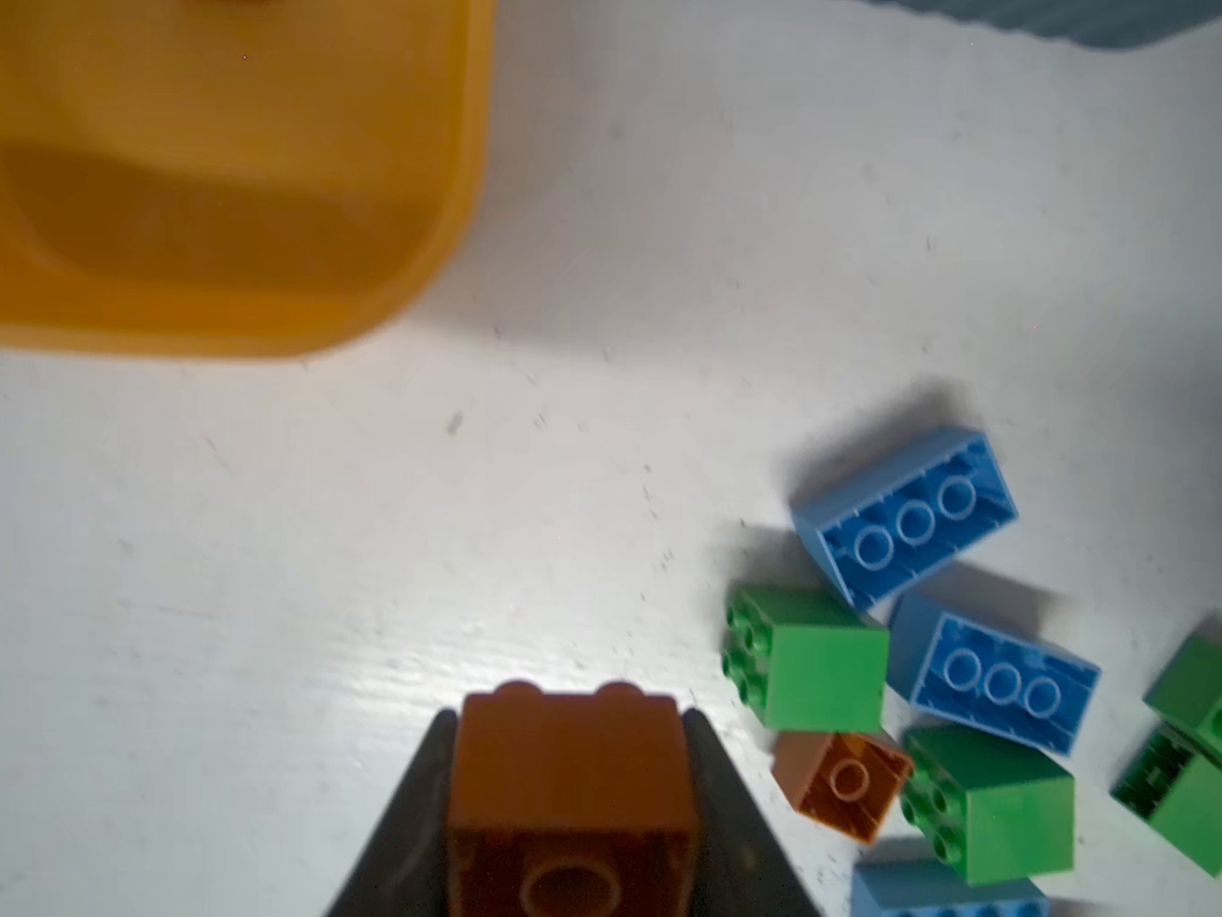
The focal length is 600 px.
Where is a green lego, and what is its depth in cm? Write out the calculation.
Position in the image: (1174, 789)
Edges: (1162, 836), (1217, 766)
Size in the image = √((1217 − 1162)² + (836 − 766)²) = 89 px
Actual size ≈ 3.2 cm
Depth = focal length × actual size / size in the image = 600 × 3.2 / 89 = 21.6 cm
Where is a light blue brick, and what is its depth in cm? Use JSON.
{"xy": [897, 519], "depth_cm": 19.6}
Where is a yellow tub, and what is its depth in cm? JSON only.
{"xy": [42, 154], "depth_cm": 18.0}
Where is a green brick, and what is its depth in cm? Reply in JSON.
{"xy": [803, 656], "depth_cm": 18.6}
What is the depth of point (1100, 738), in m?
0.234
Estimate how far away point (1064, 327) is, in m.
0.220
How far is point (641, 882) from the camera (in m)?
0.074
